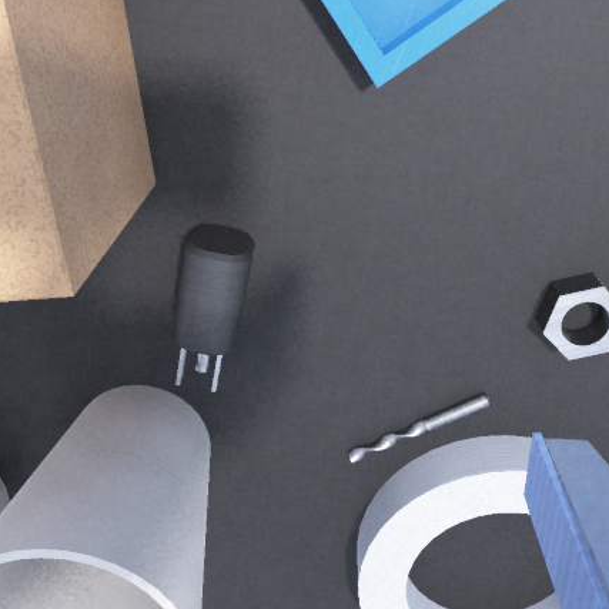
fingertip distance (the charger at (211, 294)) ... 6.6 inches
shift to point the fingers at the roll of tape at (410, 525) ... right 1.6 inches and down 5.7 inches
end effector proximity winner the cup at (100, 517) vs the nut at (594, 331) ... the cup
